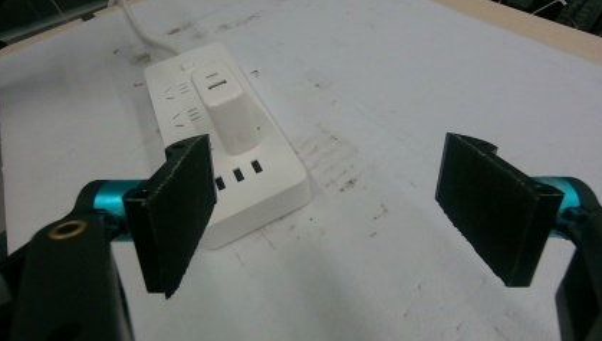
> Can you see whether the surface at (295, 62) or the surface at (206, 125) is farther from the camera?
the surface at (295, 62)
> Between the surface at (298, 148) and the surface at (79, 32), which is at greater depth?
the surface at (79, 32)
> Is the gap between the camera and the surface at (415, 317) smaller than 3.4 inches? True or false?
false
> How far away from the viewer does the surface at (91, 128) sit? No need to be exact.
approx. 13 inches
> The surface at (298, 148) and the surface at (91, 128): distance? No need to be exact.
approx. 9 inches
